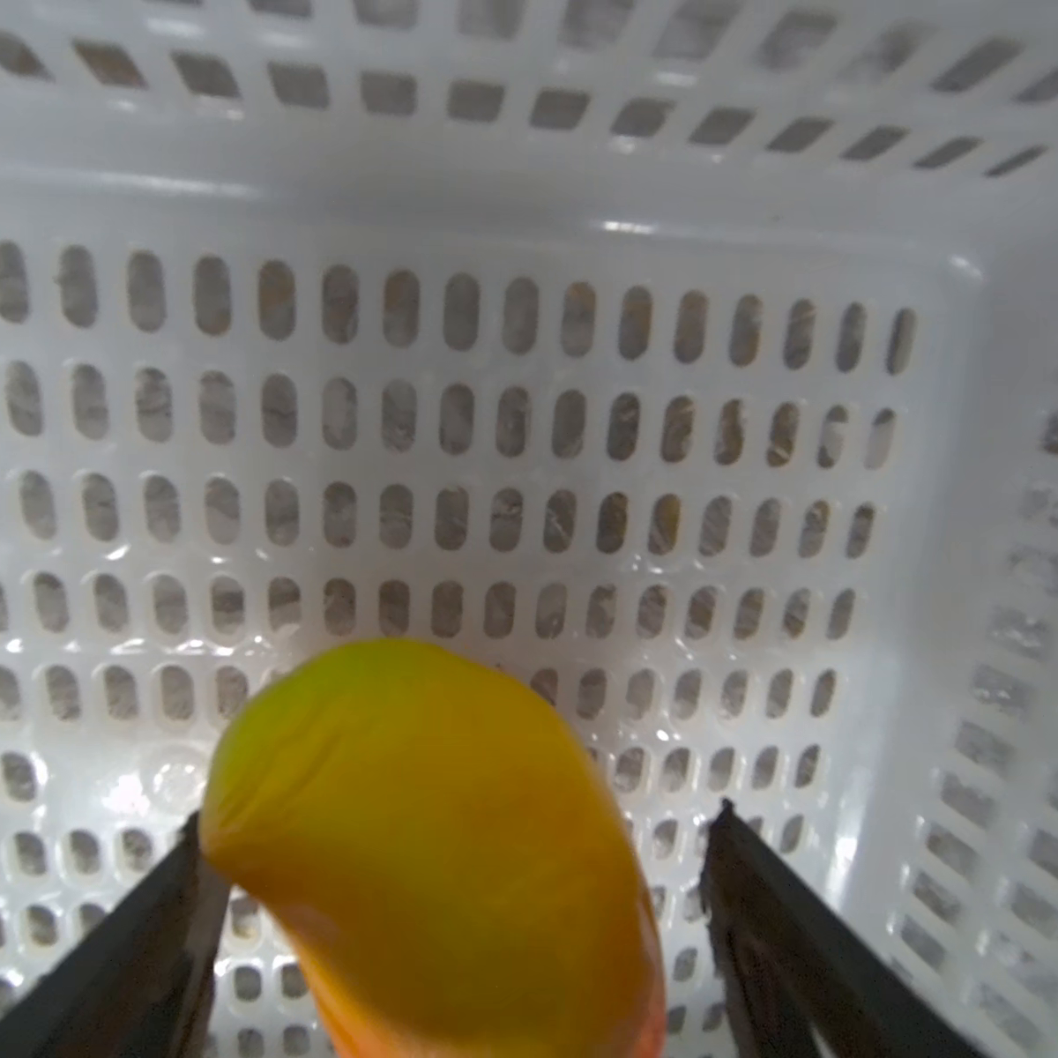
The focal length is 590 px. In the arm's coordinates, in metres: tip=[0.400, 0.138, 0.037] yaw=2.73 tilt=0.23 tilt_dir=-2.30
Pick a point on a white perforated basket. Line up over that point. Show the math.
White perforated basket: pixel (767, 365)
Where the gripper would land: (463, 849)
Gap right in the image ≈ 0.052 m
Gap up in the image ≈ 0.070 m
Image right, in the arm's axes = (cos(yaw), sin(yaw)) = (cos(2.73), sin(2.73)) = (-0.916, 0.400)
Image up, in the arm's axes = (-sin(yaw), cos(yaw)) = (-0.400, -0.916)
Move = gap right · image right + gap up · image up = 0.052 · (-0.916, 0.400) + 0.070 · (-0.400, -0.916) = (-0.076, -0.043) m
Target = tip + move = (0.400, 0.138) + (-0.076, -0.043) = (0.324, 0.095) m
Distance to move = √((-0.076)² + (-0.043)²) = 0.087 m
Lined up before moving (within 0.02 m)? 0.087 ≥ 0.02, so no
